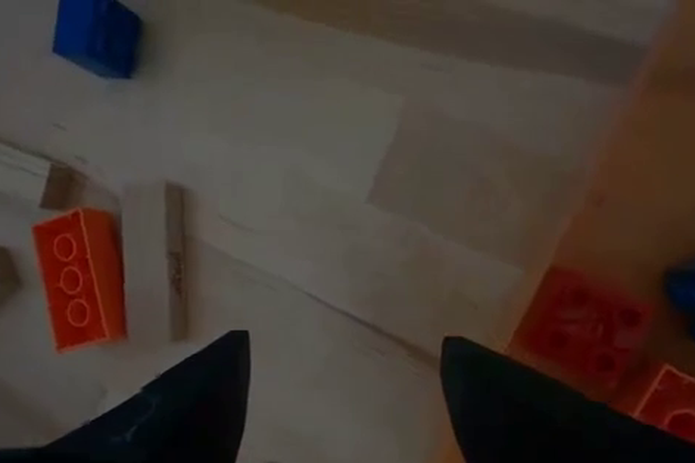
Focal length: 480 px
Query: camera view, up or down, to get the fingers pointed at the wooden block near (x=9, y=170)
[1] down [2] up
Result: [2] up
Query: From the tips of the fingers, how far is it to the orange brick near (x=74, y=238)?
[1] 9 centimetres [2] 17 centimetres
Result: [2] 17 centimetres
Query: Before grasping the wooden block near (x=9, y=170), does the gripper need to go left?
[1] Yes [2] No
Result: [1] Yes
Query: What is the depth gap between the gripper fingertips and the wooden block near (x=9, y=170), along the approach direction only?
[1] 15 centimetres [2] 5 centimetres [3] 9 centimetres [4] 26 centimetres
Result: [1] 15 centimetres
